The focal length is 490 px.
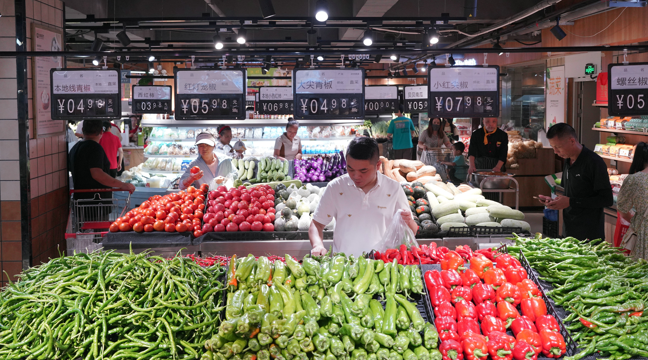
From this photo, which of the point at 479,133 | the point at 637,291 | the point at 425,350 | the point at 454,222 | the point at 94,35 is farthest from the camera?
the point at 94,35

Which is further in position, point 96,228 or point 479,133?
point 479,133

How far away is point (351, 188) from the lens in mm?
3687

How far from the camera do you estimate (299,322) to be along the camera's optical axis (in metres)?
2.27

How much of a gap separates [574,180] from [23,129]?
19.0 ft

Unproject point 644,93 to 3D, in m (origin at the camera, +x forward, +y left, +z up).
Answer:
(5.10, -3.32, 0.90)

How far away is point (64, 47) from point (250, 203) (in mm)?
3213

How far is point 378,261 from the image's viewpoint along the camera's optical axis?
279 cm

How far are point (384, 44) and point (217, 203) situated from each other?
7.59 m

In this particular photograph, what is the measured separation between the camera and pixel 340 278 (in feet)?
8.68

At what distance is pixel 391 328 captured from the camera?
228 centimetres

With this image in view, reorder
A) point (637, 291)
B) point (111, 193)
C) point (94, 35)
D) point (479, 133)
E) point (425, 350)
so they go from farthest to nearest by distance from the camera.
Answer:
1. point (94, 35)
2. point (479, 133)
3. point (111, 193)
4. point (637, 291)
5. point (425, 350)

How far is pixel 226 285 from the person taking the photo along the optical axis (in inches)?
101

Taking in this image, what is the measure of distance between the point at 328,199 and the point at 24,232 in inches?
146

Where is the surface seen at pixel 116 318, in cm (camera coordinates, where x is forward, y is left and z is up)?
(225, 94, -63)

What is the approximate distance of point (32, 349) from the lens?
86.5 inches

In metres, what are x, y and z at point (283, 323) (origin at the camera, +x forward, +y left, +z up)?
(2.22, 0.18, -0.64)

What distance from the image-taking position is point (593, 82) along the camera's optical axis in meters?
9.55

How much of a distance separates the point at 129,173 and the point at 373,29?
602 cm

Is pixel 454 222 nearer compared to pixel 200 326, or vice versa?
pixel 200 326

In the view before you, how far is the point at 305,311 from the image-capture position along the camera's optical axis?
91.8 inches

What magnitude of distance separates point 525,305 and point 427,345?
64 centimetres

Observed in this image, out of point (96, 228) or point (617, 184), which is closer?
point (96, 228)
